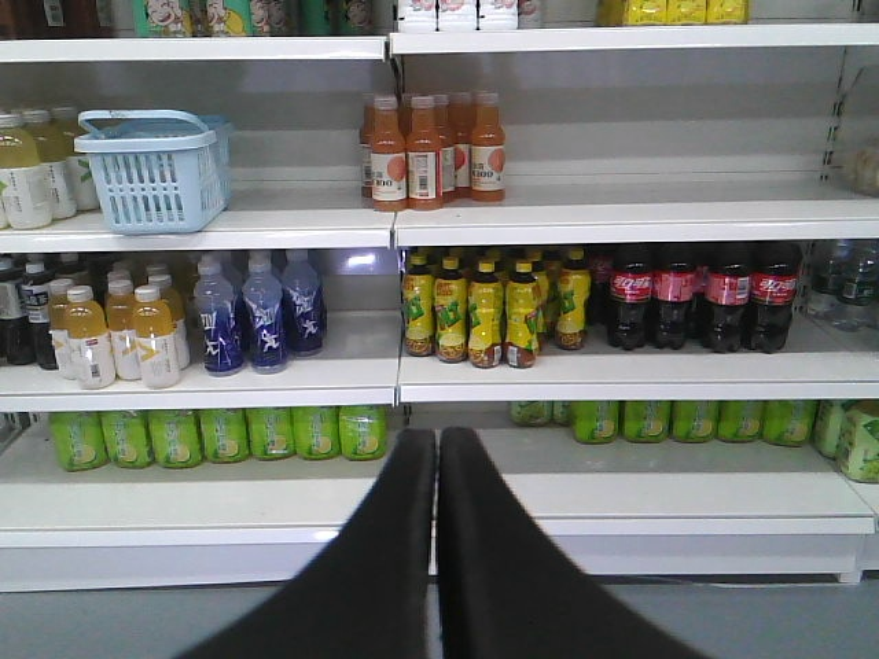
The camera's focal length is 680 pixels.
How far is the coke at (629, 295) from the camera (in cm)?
127.5
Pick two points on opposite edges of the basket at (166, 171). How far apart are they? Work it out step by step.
Actual size ≈ 23.7 cm
Endpoints: (92, 171), (228, 171)
Apparent size = 228 - 92 = 136 px
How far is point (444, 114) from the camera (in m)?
1.241
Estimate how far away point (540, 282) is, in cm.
126.9
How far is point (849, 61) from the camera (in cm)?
134.7
